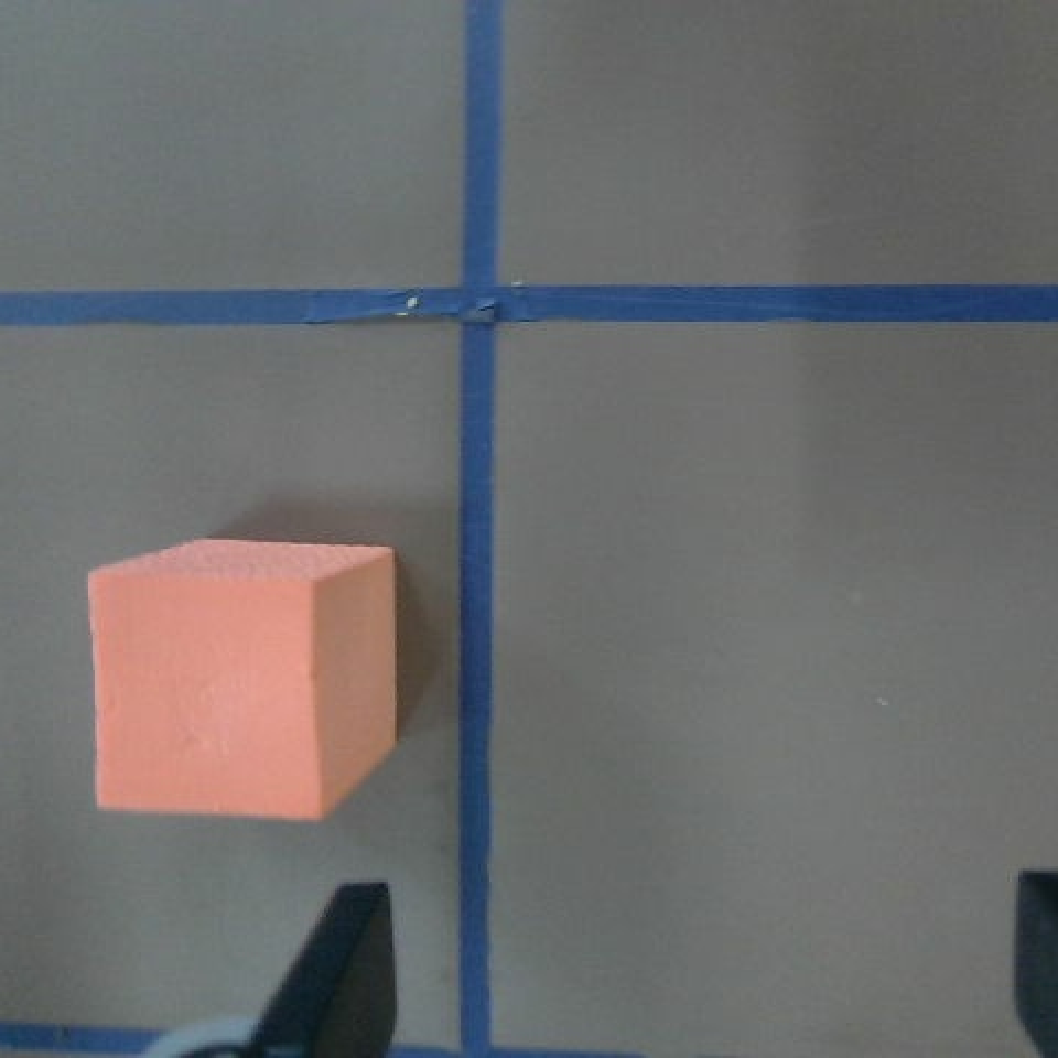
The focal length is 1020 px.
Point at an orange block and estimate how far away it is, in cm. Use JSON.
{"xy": [243, 651], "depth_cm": 24.9}
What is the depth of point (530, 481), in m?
0.302
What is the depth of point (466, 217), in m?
0.293
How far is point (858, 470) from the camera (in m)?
0.293
